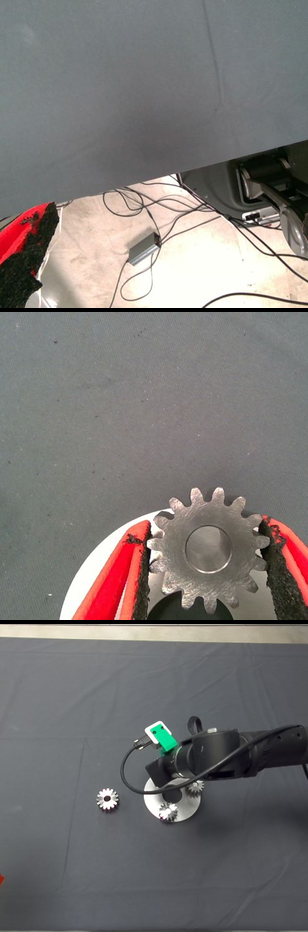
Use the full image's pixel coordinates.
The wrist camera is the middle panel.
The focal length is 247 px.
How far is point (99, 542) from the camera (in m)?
0.14
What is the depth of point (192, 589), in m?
0.08
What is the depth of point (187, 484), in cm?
14.4
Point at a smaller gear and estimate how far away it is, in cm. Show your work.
Location: (208, 549)
Opposite edges: (157, 538), (265, 561)
Size in the image = √((265 − 157)² + (561 − 538)²) = 110 px
Actual size ≈ 3.6 cm
Depth = focal length × actual size / size in the image = 247 × 3.6 / 110 = 8.1 cm
